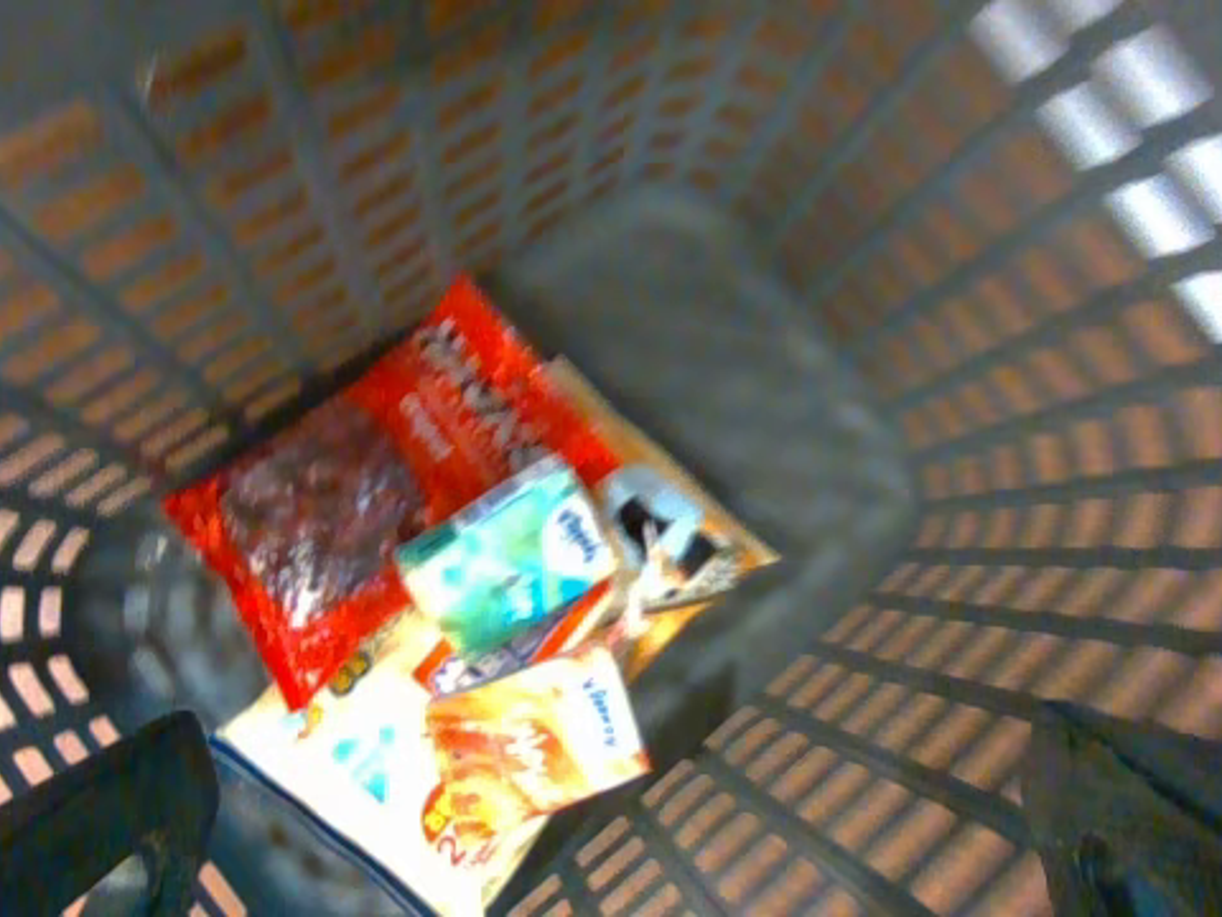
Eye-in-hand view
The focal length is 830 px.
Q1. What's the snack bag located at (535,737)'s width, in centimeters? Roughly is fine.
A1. Maybe 6 cm.

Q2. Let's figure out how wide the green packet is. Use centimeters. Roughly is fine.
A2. I'd say 5 cm.

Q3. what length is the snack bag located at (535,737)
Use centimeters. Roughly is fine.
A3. My estimate is 8 cm.

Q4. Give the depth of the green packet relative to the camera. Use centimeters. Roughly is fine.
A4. Estimated at 32 cm.

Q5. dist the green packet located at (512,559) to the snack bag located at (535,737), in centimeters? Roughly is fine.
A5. I'd say 8 cm.

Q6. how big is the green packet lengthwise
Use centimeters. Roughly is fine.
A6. Estimated 8 cm.

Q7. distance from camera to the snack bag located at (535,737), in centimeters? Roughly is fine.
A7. 33 cm or so.

